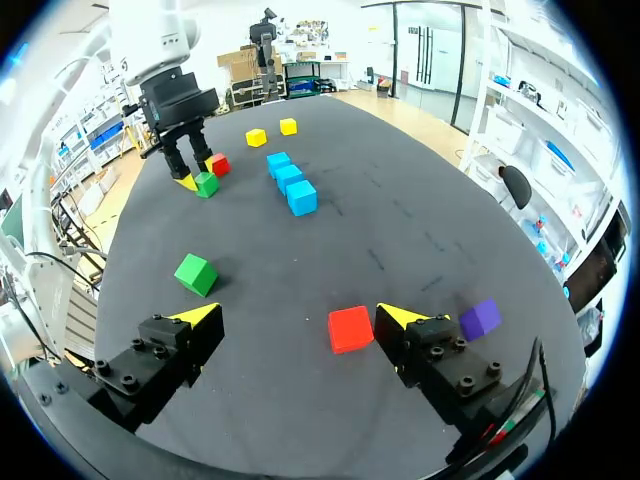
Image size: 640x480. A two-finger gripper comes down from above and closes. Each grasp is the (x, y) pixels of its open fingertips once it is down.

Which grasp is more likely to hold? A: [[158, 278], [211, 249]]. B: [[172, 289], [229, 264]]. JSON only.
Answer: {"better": "B", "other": "slips"}

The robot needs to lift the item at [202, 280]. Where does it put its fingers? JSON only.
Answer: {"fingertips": [[187, 301], [212, 259]]}

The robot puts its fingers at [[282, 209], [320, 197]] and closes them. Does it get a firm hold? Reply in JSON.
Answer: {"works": true}

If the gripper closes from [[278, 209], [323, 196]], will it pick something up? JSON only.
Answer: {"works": true}

